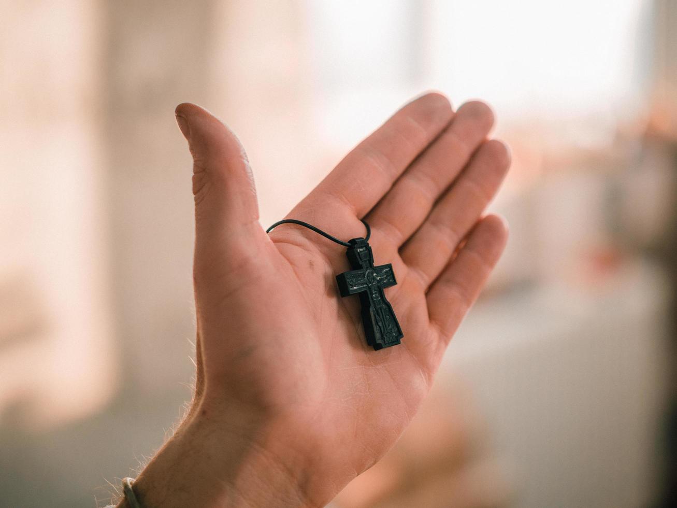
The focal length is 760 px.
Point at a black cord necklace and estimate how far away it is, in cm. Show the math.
Position in the image: (364, 286)
Edge pixels: (295, 219), (398, 343)
Size in the image = sqrt((398 - 295)^2 + (343 - 219)^2) = 161 px
Physical size: about 6.4 cm
Distance from the camera = focal length * physical size / size in the image = 760 * 6.4 / 161 = 30.2 cm
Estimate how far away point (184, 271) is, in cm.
40.8
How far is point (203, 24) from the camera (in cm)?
39.5
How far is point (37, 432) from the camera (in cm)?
36.6
